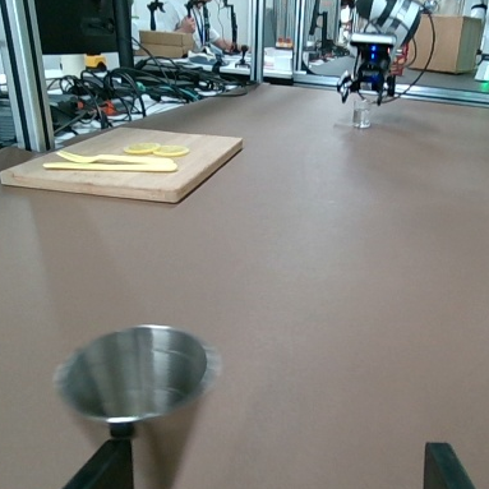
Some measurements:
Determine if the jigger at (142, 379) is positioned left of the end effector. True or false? true
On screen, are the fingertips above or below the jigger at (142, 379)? below
